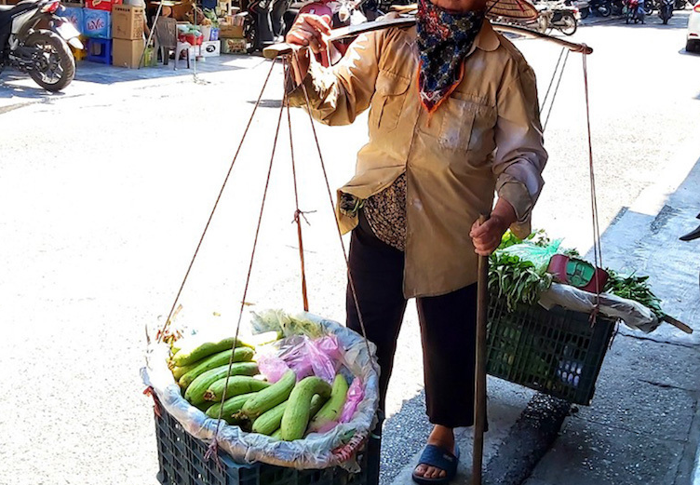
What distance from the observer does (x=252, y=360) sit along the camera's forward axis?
2717mm

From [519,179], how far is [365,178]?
0.51m

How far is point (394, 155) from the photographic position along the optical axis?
274 cm

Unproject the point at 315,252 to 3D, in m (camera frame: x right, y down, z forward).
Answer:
(-0.22, 0.06, 5.33)

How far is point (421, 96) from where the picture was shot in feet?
8.68

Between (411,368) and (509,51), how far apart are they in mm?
1821

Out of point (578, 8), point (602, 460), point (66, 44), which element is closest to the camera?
point (602, 460)

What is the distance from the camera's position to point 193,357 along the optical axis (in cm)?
264

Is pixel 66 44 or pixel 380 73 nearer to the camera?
pixel 380 73

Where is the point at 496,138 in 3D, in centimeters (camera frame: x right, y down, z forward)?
(46, -33, 271)

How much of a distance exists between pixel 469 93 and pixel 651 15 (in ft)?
122

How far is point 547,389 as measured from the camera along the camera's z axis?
3524 millimetres

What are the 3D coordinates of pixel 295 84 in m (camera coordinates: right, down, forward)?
(-0.16, -0.46, 2.50)

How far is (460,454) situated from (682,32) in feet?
84.9

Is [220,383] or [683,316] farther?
[683,316]

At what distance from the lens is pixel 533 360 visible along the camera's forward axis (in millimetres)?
3514

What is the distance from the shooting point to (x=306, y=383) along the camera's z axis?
250 cm

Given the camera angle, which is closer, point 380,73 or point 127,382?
point 380,73

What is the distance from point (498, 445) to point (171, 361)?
1452 mm

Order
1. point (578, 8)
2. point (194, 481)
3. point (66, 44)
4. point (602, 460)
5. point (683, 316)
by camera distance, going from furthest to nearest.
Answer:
point (578, 8), point (66, 44), point (683, 316), point (602, 460), point (194, 481)

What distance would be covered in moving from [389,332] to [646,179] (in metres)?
5.54

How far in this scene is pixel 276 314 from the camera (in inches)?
115

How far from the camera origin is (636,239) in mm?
5979
